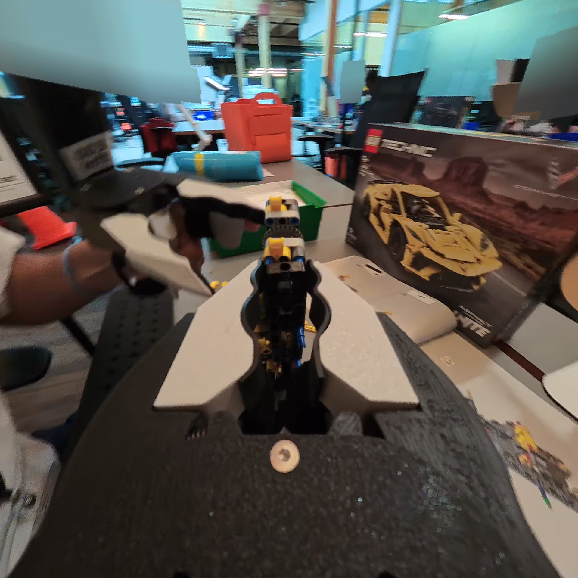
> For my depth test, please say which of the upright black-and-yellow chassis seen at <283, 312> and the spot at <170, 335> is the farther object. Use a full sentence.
Looking at the upright black-and-yellow chassis seen at <283, 312> and the spot at <170, 335>, the one further back is the upright black-and-yellow chassis seen at <283, 312>.
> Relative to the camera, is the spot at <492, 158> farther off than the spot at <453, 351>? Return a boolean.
False
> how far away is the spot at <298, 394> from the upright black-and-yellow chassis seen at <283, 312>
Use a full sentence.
The vector from the upright black-and-yellow chassis seen at <283, 312> to the spot at <298, 394> has a length of 79 millimeters.
